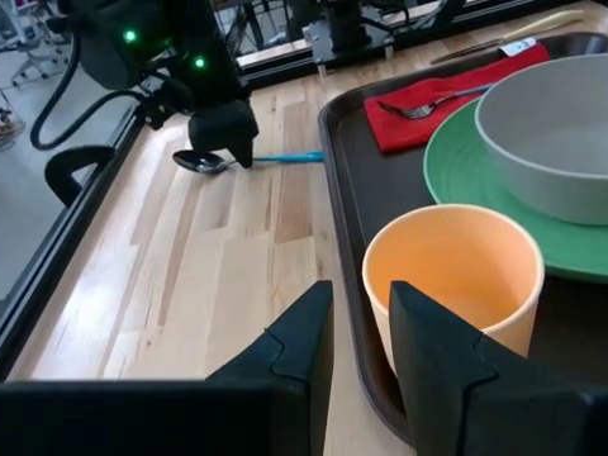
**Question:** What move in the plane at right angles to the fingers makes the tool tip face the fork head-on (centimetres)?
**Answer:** Just 9.7 centimeters to the right and 2.4 centimeters up.

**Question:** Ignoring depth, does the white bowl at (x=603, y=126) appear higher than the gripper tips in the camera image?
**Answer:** Yes.

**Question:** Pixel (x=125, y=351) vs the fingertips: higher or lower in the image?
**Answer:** In the image, pixel (x=125, y=351) appears lower than the fingertips.

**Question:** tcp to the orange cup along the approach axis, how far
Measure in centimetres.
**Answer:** Still 13.2 centimeters.

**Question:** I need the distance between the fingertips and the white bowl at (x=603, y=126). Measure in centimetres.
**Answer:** 36.0 centimeters away.

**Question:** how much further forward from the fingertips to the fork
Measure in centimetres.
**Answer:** 39.9 centimeters or so.

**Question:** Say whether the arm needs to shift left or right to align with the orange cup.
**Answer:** Right, no doubt.

